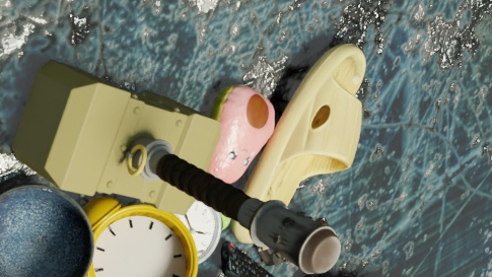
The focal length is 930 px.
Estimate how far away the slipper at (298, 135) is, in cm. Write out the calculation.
Edge pixels: (363, 52), (282, 203)
Physical size across the line of sight ≈ 19.6 cm
Size in the image = √((363 − 282)² + (203 − 52)²) = 171 px
Depth = focal length × physical size / size in the image = 930 × 19.6 / 171 = 106.6 cm
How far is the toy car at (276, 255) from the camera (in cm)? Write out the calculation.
Edge pixels: (261, 260), (328, 225)
Physical size across the line of sight ≈ 9.4 cm
Size in the image = √((328 − 261)² + (260 − 225)²) = 76 px
Depth = focal length × physical size / size in the image = 930 × 9.4 / 76 = 115.0 cm
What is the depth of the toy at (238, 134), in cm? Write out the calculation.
Edge pixels: (239, 85), (233, 183)
Physical size across the line of sight ≈ 10.8 cm
Size in the image = √((239 − 233)² + (183 − 85)²) = 98 px
Depth = focal length × physical size / size in the image = 930 × 10.8 / 98 = 102.5 cm
